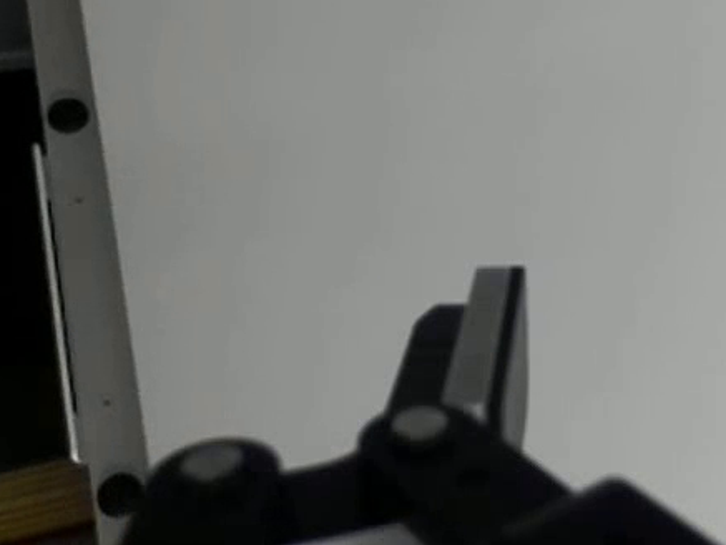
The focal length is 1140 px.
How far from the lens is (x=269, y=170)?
458 mm

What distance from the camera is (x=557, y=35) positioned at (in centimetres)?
47.7

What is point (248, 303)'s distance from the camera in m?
0.445

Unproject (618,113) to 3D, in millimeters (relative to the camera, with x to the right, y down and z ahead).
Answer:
(108, -67, 469)

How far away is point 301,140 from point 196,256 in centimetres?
6.0

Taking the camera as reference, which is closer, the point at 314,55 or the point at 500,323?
the point at 500,323

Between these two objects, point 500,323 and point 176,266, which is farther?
point 176,266

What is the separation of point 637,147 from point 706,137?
0.105 ft

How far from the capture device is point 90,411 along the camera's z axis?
1.419 ft

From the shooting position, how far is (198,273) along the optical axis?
0.447m

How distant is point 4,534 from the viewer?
0.457m

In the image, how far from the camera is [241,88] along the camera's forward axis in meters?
0.467

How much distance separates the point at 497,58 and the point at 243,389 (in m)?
0.167

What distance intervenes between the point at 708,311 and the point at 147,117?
0.234 metres

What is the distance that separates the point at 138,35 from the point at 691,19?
231mm

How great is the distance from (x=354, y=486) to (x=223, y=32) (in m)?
0.379

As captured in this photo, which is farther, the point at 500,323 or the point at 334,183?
the point at 334,183

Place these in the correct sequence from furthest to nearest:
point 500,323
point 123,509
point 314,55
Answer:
1. point 314,55
2. point 123,509
3. point 500,323

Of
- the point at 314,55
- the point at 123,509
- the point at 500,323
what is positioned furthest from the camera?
the point at 314,55

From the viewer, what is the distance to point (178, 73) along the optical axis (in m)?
0.467

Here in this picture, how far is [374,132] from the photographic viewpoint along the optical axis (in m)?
0.464

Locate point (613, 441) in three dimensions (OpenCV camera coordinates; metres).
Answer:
(0.097, 0.065, 0.436)

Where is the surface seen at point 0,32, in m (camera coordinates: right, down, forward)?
(-0.149, -0.103, 0.515)
